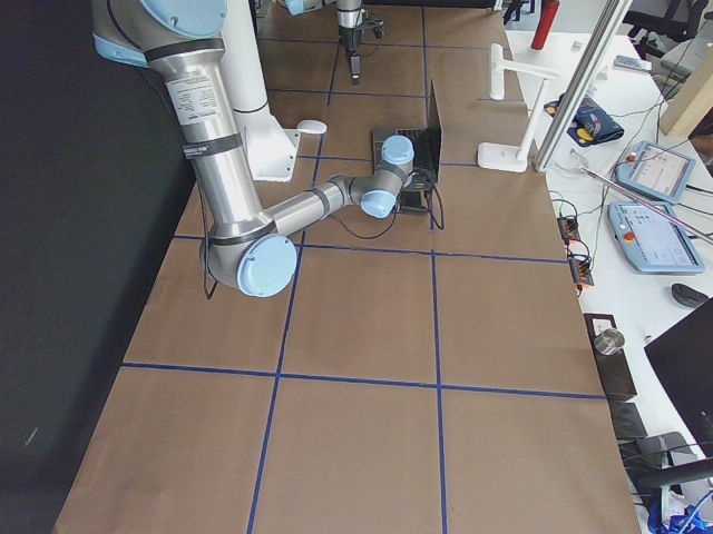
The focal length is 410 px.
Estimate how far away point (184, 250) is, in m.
1.24
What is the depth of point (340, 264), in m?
1.22
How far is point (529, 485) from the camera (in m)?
0.89
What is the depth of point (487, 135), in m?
1.56
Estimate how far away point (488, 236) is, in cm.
127.8
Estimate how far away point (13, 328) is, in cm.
79.7
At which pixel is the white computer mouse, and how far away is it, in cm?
(309, 126), 155.5 cm
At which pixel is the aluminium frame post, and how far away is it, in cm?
(609, 18), 102.3 cm
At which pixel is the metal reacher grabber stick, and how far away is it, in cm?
(576, 162), 162.2 cm
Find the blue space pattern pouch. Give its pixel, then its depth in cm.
(591, 125), 172.0 cm
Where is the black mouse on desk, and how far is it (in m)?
(687, 296), 1.249 m
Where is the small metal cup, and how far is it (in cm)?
(609, 340), 108.6 cm
